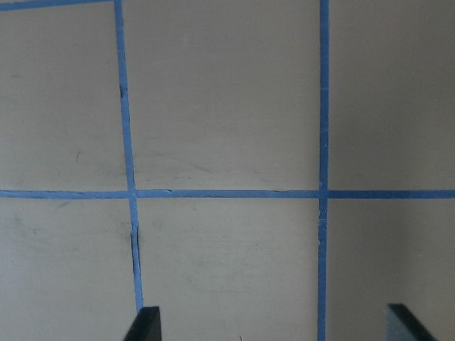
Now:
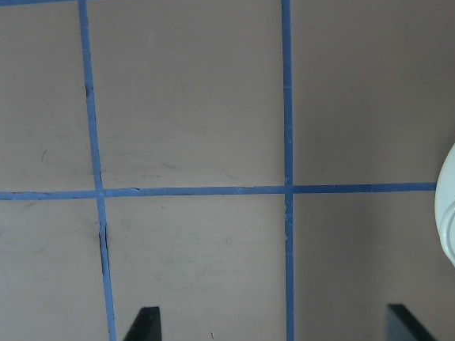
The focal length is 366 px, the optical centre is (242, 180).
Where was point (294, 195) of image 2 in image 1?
[329, 200]
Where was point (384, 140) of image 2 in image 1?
[425, 145]
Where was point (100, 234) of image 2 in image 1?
[131, 234]
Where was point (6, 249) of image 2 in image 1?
[41, 246]
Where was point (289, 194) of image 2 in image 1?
[323, 198]
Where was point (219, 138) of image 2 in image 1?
[252, 140]
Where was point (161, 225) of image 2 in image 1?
[192, 227]
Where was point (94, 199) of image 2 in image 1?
[126, 200]
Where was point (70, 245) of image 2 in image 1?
[103, 244]
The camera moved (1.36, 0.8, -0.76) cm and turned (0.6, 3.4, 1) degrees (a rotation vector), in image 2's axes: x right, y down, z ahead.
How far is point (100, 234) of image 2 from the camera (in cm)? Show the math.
Same point in image 1: (131, 234)
Lens distortion: small
With the camera's turn undone = (131, 234) rotated by (-0.6, -3.4, -1) degrees = (108, 241)
Disparity in x = 108 - 100 = 8 px, too small to triangulate
Depth by eye ≈ 48.2 cm
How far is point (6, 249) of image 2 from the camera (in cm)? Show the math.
Same point in image 1: (41, 246)
Lens distortion: small
With the camera's turn undone = (41, 246) rotated by (-0.6, -3.4, -1) degrees = (13, 256)
Disparity in x = 13 - 6 = 7 px, too small to triangulate
Depth by eye ≈ 49.8 cm
